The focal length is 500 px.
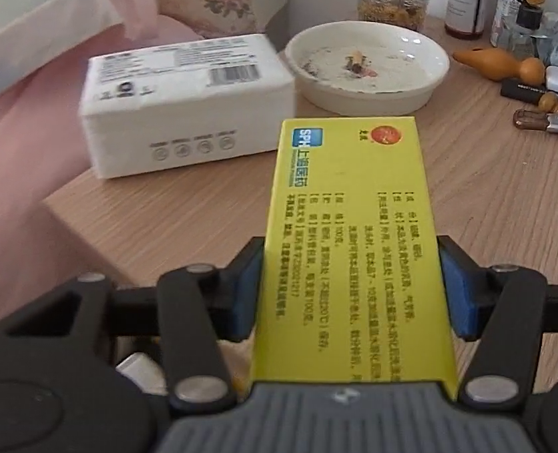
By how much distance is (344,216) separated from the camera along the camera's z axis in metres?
0.134

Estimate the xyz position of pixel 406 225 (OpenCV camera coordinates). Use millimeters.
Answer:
(34, 0, 130)

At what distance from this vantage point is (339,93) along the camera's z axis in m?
0.345

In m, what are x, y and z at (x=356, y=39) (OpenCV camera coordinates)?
(0.070, -0.171, 0.430)

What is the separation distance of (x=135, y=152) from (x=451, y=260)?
0.236m

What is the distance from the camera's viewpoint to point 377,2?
42.4 cm

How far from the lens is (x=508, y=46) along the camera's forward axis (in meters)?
0.403

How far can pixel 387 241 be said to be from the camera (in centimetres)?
12.7

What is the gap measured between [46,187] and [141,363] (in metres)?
0.190

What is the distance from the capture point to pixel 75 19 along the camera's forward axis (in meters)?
0.392

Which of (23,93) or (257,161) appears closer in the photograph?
(257,161)

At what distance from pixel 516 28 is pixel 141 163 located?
346 mm

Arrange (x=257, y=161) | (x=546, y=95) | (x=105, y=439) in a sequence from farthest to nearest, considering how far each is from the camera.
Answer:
(x=546, y=95), (x=257, y=161), (x=105, y=439)

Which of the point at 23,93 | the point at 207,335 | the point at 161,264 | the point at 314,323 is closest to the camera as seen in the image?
the point at 207,335

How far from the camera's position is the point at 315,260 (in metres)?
0.127

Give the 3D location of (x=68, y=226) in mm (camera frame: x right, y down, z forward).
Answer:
(-132, 5, 292)

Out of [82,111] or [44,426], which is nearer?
[44,426]

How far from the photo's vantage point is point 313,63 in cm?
41.2

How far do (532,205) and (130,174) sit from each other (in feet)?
0.854

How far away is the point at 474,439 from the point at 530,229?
25.6 centimetres

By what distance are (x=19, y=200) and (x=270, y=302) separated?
345 mm

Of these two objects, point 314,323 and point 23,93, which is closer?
point 314,323

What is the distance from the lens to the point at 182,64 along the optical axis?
30.8cm
